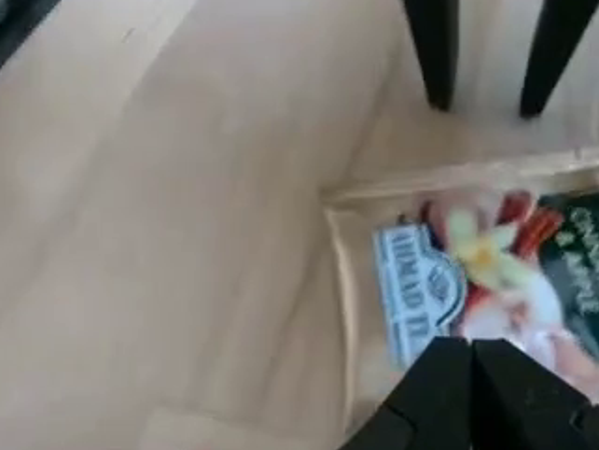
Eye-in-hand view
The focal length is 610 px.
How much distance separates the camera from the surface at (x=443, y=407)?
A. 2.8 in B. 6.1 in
A
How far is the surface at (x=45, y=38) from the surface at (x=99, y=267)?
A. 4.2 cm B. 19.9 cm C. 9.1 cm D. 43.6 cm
C
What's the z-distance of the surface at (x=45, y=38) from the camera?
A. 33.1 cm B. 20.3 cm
B
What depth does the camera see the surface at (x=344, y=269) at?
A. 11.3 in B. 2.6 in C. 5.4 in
C
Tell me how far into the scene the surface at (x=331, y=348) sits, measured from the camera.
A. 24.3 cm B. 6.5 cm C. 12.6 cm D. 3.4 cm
C
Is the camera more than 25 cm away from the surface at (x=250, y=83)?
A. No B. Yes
A
